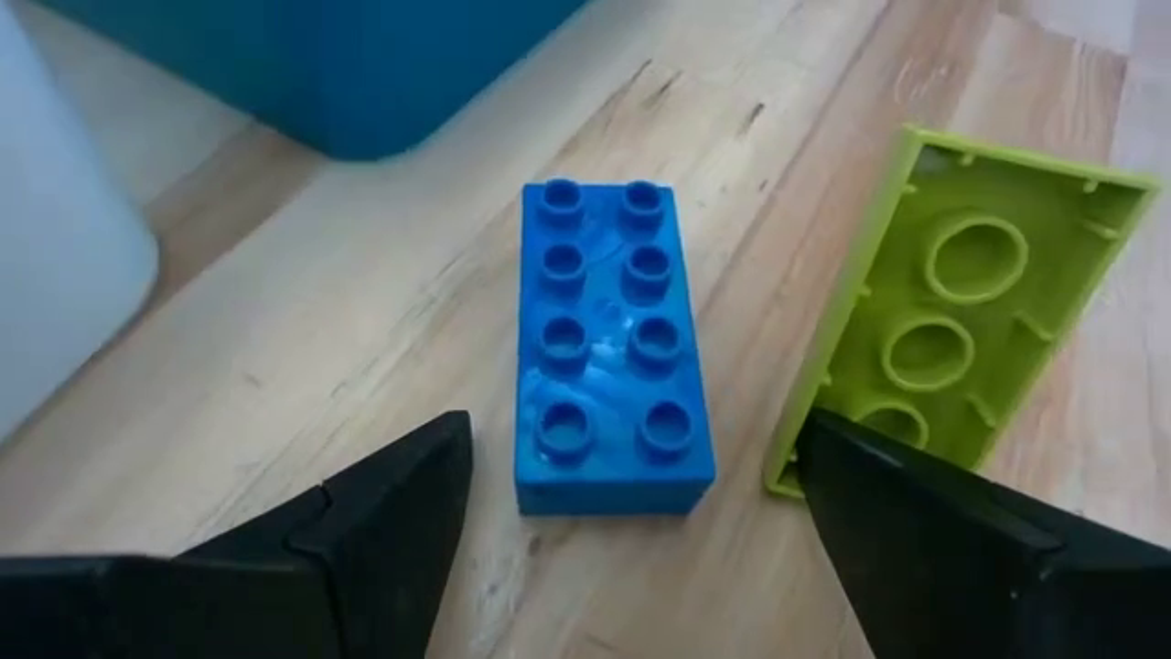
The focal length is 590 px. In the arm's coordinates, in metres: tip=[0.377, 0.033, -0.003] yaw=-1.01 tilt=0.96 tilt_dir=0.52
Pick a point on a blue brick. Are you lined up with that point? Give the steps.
Blue brick: at (610, 339)
Going straight down, the gripper lands at: (644, 438)
Offset right in the picture ~ -0.007 m
Offset up in the picture ~ 0.011 m
Picture right, in the arm's axes = (cos(yaw), sin(yaw)) = (cos(-1.01), sin(-1.01)) = (0.532, -0.847)
Picture up, in the arm's axes = (-sin(yaw), cos(yaw)) = (0.847, 0.532)
Move = offset right * picture right + offset up * picture up = -0.007 * (0.532, -0.847) + 0.011 * (0.847, 0.532) = (0.006, 0.012) m
New position = tip + move = (0.377, 0.033) + (0.006, 0.012) = (0.383, 0.045) m
Length of the move = sqrt(0.006**2 + 0.012**2) = 0.013 m
Lined up (within 0.02 m)? 0.013 < 0.02, so yes
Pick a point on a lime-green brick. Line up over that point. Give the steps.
Lime-green brick: at (935, 291)
Going straight down, the gripper lands at: (644, 438)
Offset right in the picture ~ 0.041 m
Offset up in the picture ~ 0.009 m
Picture right, in the arm's axes = (cos(yaw), sin(yaw)) = (cos(-1.01), sin(-1.01)) = (0.532, -0.847)
Picture up, in the arm's axes = (-sin(yaw), cos(yaw)) = (0.847, 0.532)
Move = offset right * picture right + offset up * picture up = 0.041 * (0.532, -0.847) + 0.009 * (0.847, 0.532) = (0.029, -0.030) m
New position = tip + move = (0.377, 0.033) + (0.029, -0.030) = (0.406, 0.003) m
Length of the move = sqrt(0.029**2 + (-0.030)**2) = 0.042 m
Lined up already (within 0.02 m)? 0.042 >= 0.02, so no
